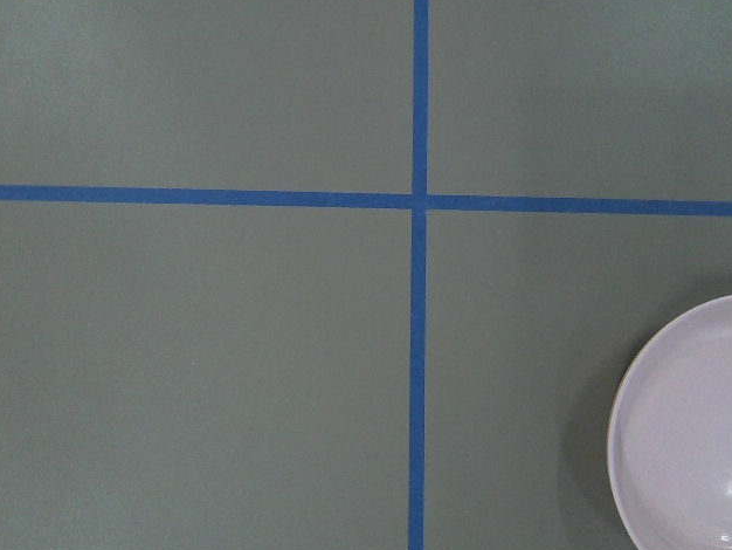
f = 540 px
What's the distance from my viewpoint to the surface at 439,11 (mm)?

about 374 mm

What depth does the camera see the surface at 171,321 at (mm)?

about 361 mm

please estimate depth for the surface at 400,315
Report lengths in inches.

about 14 in

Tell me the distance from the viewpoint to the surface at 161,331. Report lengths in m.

about 0.36 m

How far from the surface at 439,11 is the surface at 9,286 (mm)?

about 344 mm

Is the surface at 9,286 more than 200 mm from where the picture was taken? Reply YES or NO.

YES

